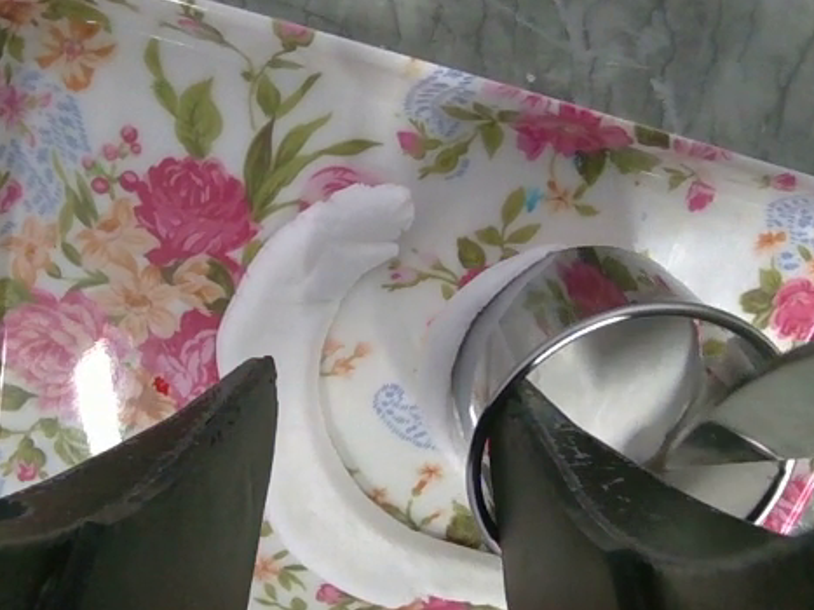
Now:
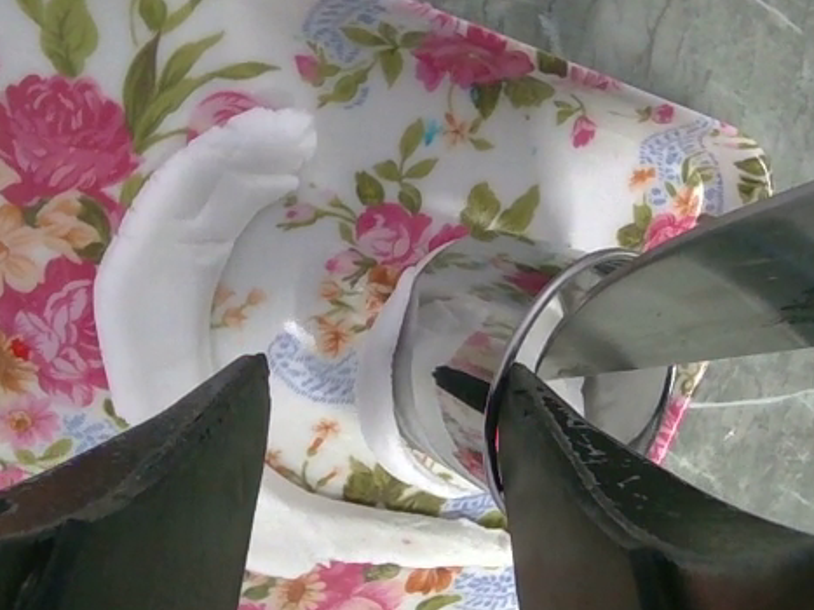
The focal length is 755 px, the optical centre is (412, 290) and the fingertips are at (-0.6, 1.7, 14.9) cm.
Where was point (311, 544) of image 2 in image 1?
[409, 578]
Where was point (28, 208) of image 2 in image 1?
[167, 268]
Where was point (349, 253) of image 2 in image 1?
[450, 312]
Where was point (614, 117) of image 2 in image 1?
[731, 184]
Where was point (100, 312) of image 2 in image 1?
[222, 357]
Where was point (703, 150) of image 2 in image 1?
out of view
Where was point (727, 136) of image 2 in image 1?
out of view
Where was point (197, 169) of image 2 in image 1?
[304, 239]
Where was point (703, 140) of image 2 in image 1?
out of view
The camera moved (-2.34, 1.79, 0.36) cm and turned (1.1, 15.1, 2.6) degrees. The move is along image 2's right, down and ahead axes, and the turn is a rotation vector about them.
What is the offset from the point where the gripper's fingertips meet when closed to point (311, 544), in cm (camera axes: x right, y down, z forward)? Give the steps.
Same point in image 1: (409, 578)
Lens distortion: small
With the camera's turn undone = (409, 578) rotated by (-1.1, -15.1, -2.6) degrees = (219, 610)
Shift in x = 219 - 311 = -92 px
Pixels from centre = 219 - 412 = -193 px
Depth = (focal length * move right - pixels from centre * move ahead) / shift = (755 * (-2.34) - (-193) * 0.36) / (-92) = (-1766.7 - (-69.48)) / (-92) = -1697.22 / (-92) = 18.4 cm
Right of the camera = (x - centre x) * depth / focal length = (311 - 412) * 18.4 / 755 = -2.5 cm
Down from the camera = (y - centre y) * depth / focal length = (544 - 290) * 18.4 / 755 = 6.2 cm
Offset = (right, down, depth) - fingertips = (-2.5, 6.2, 18.4) - (-0.6, 1.7, 14.9) = (-1.9, 4.5, 3.5) cm
Between the fingers? no
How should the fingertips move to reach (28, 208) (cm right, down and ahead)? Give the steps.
Same point in image 1: (167, 268)
Lens distortion: small
With the camera's turn undone = (167, 268) rotated by (-1.1, -15.1, -2.6) degrees = (-80, 298)
Shift in x = -80 - 28 = -108 px
Pixels from centre = -80 - 412 = -492 px
Depth = (focal length * move right - pixels from centre * move ahead) / shift = (755 * (-2.34) - (-492) * 0.36) / (-108) = (-1766.7 - (-177.12)) / (-108) = -1589.58 / (-108) = 14.7 cm
Right of the camera = (x - centre x) * depth / focal length = (28 - 412) * 14.7 / 755 = -7.5 cm
Down from the camera = (y - centre y) * depth / focal length = (208 - 290) * 14.7 / 755 = -1.6 cm
Offset = (right, down, depth) - fingertips = (-7.5, -1.6, 14.7) - (-0.6, 1.7, 14.9) = (-6.9, -3.3, -0.2) cm
Between the fingers? no
